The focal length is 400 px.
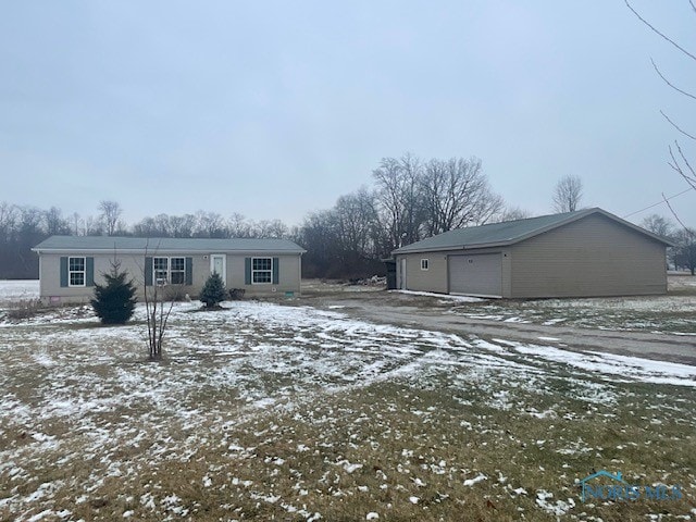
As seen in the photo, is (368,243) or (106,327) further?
(368,243)

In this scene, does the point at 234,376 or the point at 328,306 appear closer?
the point at 234,376

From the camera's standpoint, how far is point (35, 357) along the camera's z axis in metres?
7.19

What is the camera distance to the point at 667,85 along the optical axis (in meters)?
2.55

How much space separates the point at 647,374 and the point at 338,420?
15.6 ft

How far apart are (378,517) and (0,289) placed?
36230 mm

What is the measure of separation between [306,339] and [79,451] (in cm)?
562

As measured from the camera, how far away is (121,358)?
710 cm

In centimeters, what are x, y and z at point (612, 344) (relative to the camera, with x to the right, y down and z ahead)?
(540, 170, 823)

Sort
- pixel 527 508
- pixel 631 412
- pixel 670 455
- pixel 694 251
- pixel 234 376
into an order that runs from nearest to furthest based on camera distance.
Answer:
pixel 527 508
pixel 670 455
pixel 631 412
pixel 234 376
pixel 694 251

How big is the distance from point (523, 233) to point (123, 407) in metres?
16.7

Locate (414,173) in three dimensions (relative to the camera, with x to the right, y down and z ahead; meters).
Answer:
(7.93, -10.38, 47.88)

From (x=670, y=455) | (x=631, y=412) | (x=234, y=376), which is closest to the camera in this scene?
(x=670, y=455)

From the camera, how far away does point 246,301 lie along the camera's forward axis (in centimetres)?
1888

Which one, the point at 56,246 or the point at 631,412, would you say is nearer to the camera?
the point at 631,412

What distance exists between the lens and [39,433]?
4.02 meters

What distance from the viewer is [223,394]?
16.9 ft

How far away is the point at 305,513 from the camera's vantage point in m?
2.61

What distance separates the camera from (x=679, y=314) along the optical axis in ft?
40.7

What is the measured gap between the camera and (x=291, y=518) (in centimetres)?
257

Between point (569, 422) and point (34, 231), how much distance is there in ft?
217

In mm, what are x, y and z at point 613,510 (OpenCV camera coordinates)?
(1699, 1595, 2580)

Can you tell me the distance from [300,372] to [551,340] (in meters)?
5.66
